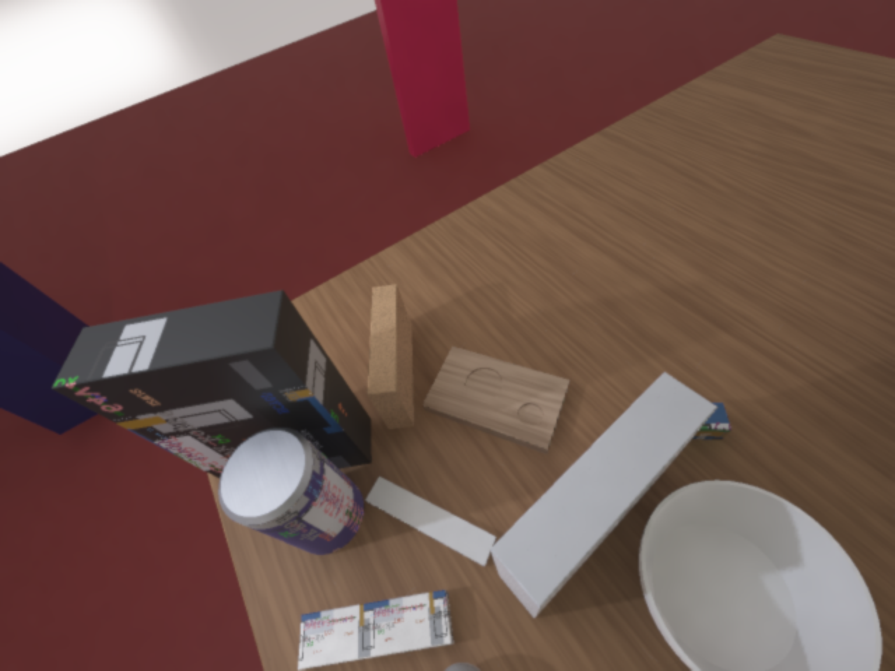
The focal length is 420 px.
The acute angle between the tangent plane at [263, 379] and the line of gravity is 0°.
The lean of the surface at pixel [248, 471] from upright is 90°.
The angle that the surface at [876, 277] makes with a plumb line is 90°.
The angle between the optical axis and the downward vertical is 37°.
